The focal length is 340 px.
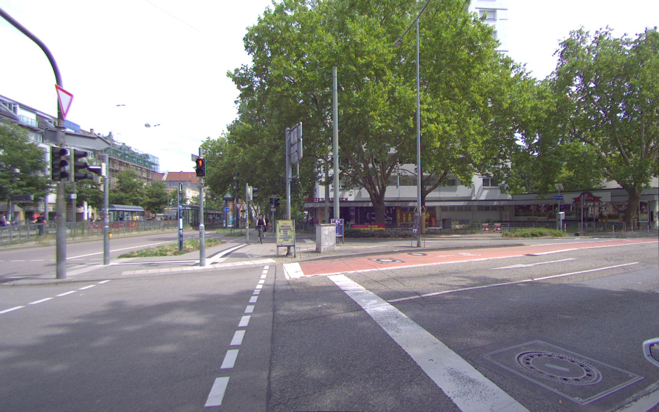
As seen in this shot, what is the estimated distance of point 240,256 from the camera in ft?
38.3

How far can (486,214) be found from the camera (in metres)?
45.4

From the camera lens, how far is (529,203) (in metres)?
44.8

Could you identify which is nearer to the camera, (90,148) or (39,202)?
(90,148)

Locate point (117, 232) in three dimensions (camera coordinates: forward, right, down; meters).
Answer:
(28.60, -18.12, 1.94)

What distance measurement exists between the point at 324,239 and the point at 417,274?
483cm

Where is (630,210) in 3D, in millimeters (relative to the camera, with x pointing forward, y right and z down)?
(33523, 29605, 166)

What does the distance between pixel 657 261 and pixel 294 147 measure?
38.7ft

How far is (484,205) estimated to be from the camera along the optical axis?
45.8 m

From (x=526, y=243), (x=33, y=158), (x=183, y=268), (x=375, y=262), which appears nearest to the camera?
(x=183, y=268)

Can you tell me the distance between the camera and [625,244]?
616 inches

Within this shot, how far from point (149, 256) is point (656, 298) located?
47.0ft

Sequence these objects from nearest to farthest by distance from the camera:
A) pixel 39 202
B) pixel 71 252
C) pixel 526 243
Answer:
pixel 71 252 < pixel 526 243 < pixel 39 202

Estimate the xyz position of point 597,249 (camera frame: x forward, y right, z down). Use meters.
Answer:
(13.61, 10.70, 1.59)

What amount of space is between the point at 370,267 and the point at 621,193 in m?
39.2

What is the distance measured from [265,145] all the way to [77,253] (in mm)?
15250

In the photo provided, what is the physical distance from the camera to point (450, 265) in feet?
32.9

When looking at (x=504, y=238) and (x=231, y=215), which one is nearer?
(x=504, y=238)

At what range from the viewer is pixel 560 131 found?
1619 inches

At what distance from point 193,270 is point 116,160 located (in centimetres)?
8257

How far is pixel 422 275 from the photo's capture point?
8.41 meters

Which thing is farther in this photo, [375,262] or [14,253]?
[14,253]

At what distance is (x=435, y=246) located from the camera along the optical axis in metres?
14.6
